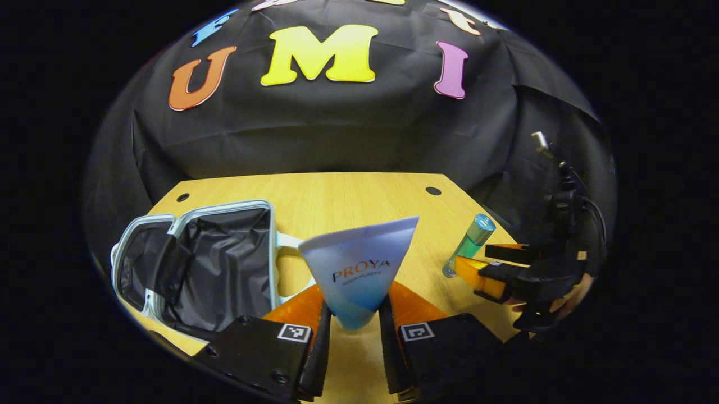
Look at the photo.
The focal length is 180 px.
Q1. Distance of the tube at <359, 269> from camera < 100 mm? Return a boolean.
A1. True

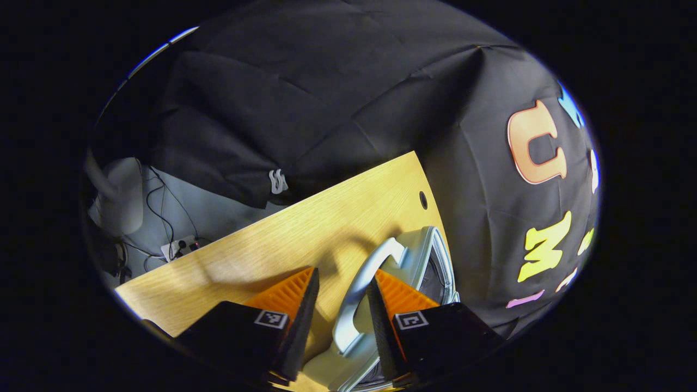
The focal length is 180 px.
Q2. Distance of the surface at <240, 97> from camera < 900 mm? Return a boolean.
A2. True

